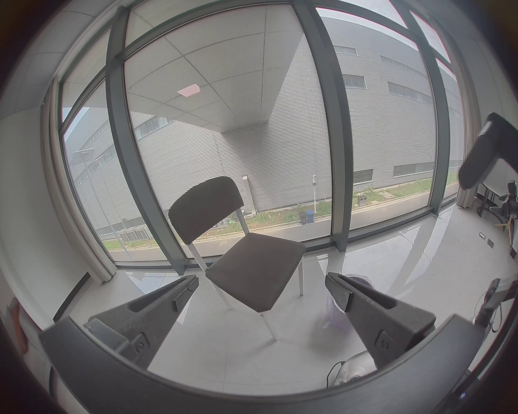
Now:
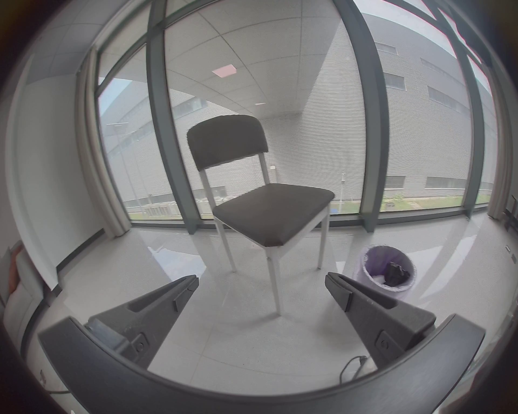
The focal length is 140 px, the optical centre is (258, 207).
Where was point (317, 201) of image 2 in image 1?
[292, 260]
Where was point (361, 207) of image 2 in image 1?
[332, 230]
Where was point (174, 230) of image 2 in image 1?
[161, 271]
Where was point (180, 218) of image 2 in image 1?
[164, 258]
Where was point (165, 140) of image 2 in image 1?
[140, 192]
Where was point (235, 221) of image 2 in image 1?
[230, 289]
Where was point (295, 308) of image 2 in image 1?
[287, 332]
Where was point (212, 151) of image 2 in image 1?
[195, 226]
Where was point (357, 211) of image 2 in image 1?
[329, 233]
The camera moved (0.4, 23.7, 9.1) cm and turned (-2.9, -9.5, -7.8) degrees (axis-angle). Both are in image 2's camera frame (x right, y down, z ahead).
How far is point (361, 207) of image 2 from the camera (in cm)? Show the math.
In image 1: (332, 230)
Lens distortion: too large to triangulate
Depth ~ 89.6 cm
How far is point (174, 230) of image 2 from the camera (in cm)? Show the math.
In image 1: (161, 271)
Lens distortion: too large to triangulate
Depth ~ 127.6 cm
